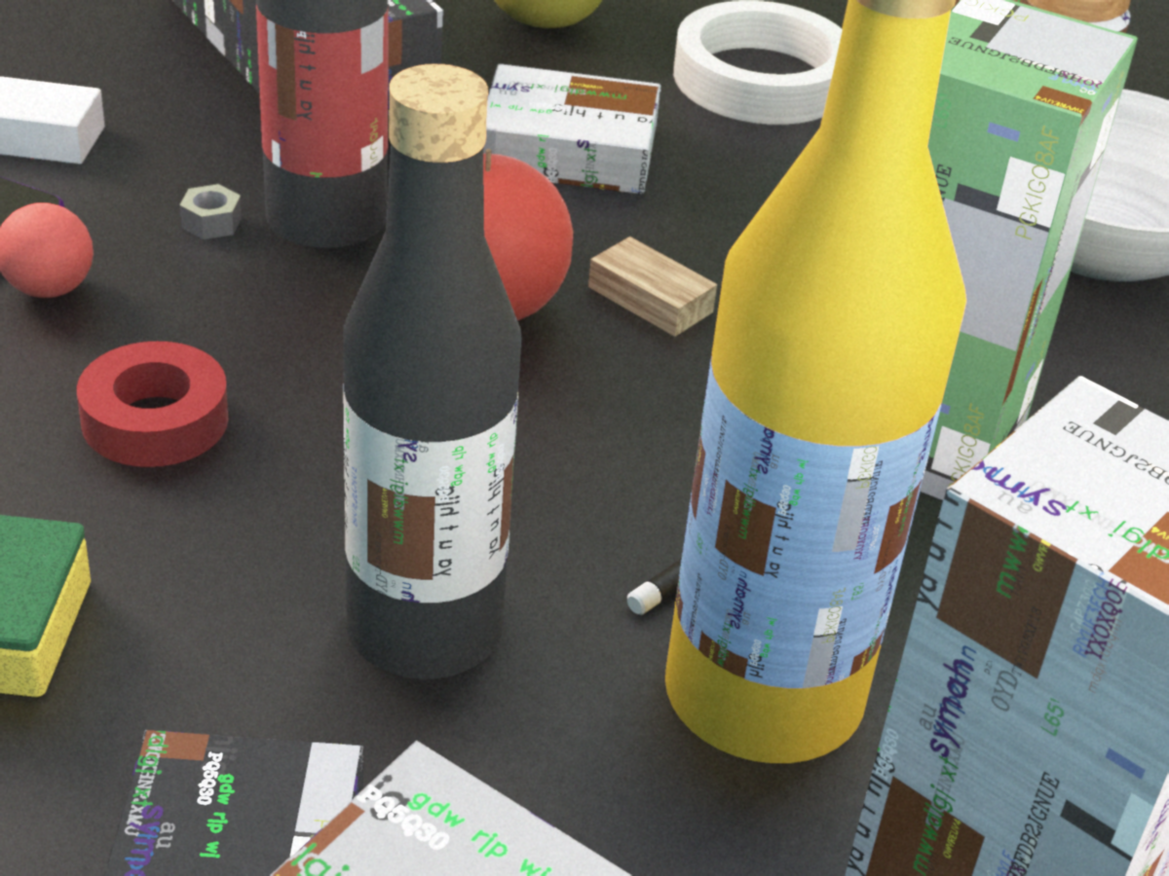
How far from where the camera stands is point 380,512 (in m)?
0.643

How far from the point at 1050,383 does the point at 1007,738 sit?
396 millimetres

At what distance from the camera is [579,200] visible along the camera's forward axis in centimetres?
95.3

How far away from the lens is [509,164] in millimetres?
835

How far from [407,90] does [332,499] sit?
24.3 centimetres

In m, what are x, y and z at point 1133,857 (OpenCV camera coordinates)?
(0.143, 0.109, 0.483)

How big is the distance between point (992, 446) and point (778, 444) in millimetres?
214

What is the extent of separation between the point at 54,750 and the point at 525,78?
0.479m

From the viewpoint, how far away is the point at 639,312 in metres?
0.878

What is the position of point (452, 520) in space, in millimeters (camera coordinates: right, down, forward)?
(-46, 28, 642)

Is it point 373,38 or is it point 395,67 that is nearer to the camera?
point 373,38

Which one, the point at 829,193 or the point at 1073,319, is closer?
the point at 829,193

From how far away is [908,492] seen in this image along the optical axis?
60.6cm

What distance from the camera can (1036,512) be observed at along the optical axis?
1.516 ft

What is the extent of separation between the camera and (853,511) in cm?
59.5

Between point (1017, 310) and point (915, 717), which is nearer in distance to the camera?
point (915, 717)

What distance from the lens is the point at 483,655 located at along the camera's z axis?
0.699 m
